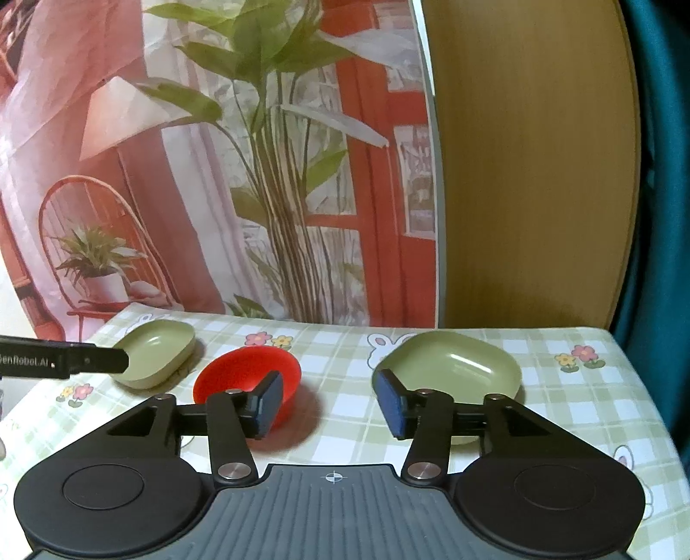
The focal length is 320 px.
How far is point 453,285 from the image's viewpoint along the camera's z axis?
454mm

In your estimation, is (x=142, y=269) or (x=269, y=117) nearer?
(x=269, y=117)

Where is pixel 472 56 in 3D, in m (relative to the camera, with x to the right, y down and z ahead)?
(0.184, -0.313, 0.295)

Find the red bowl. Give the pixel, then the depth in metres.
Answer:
(242,373), 0.364 metres

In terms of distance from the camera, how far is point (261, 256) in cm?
51.0

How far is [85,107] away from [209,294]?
1.506 feet

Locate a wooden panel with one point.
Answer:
(531,172)

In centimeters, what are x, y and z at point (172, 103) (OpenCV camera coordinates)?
(-23.6, -29.7, 37.8)

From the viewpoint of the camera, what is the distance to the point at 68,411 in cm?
34.2

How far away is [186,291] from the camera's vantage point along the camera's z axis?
0.608 m

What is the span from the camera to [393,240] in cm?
42.9

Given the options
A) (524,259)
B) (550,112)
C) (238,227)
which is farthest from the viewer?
(238,227)

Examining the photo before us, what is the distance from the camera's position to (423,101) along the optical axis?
32.1cm

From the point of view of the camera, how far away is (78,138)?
16.51 inches

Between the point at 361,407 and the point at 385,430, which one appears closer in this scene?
the point at 385,430

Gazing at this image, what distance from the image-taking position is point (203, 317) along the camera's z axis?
0.562 meters

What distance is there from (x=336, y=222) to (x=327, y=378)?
0.212m

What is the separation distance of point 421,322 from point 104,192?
2.038ft

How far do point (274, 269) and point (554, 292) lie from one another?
1.468ft
